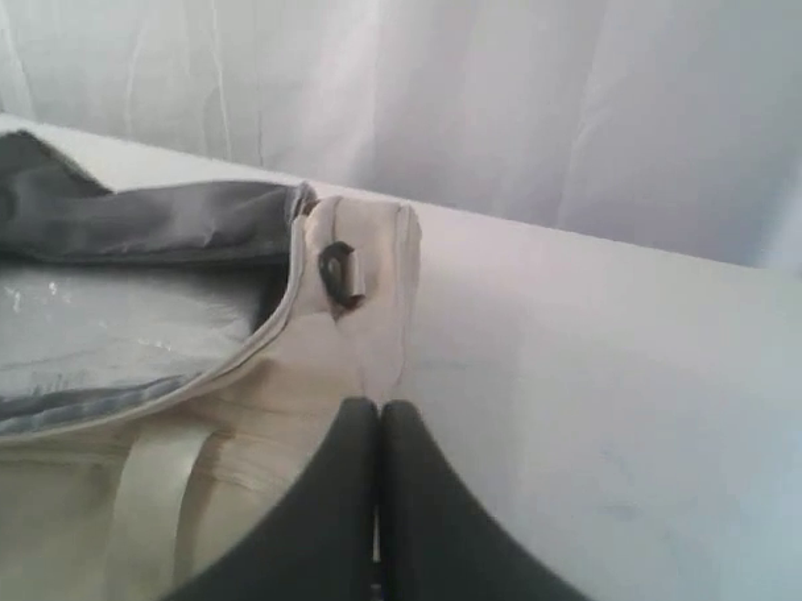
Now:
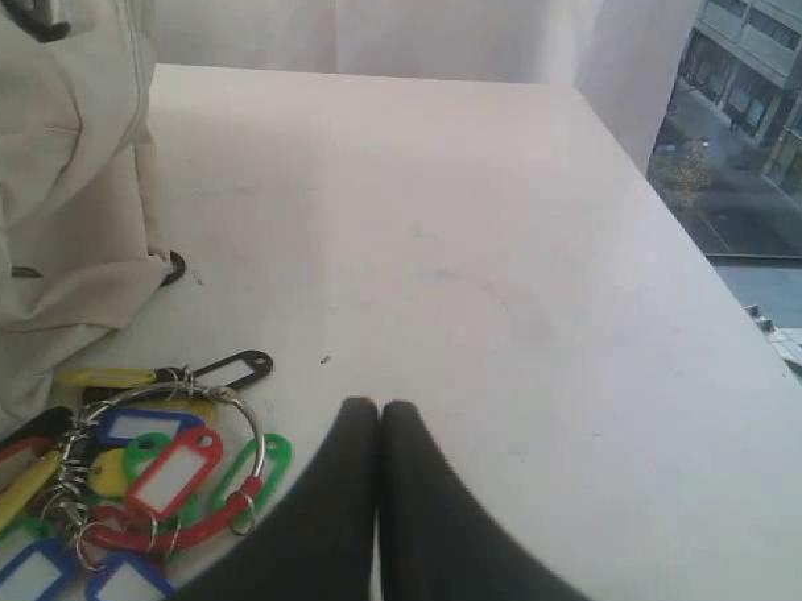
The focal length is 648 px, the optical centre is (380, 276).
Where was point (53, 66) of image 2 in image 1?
[354, 365]
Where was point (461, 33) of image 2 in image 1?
[691, 204]
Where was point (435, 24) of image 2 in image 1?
[666, 193]
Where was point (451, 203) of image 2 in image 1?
[649, 422]
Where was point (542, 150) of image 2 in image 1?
[755, 370]
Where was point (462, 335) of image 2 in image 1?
[635, 591]
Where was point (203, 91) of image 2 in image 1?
[435, 237]
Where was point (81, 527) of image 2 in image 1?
out of view
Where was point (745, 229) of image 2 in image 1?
out of view
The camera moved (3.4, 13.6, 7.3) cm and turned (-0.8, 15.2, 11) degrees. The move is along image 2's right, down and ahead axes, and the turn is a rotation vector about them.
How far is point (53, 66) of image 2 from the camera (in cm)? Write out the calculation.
Same point in image 1: (354, 365)
Lens distortion: small
Corrected for the turn = (354, 365) rotated by (0.8, -15.2, -11) degrees = (195, 380)
Disparity in y = 380 − 66 = 314 px
Pixels from centre = 380 − 276 = 104 px
Depth = (focal length × move down − pixels from centre × move ahead) ÷ disparity = (648 × 13.6 − 104 × 7.3) ÷ 314 = (8812.8 − 759.2) ÷ 314 = 8053.6 ÷ 314 = 25.6 cm
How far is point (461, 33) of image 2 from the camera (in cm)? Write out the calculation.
Same point in image 1: (691, 204)
Lens distortion: small
Corrected for the turn = (691, 204) rotated by (0.8, -15.2, -11) degrees = (483, 163)
Disparity in y = 163 − 33 = 130 px
Pixels from centre = 163 − 276 = -113 px
Depth = (focal length × move down − pixels from centre × move ahead) ÷ disparity = (648 × 13.6 − (-113) × 7.3) ÷ 130 = (8812.8 − (-824.9)) ÷ 130 = 9637.7 ÷ 130 = 74.1 cm
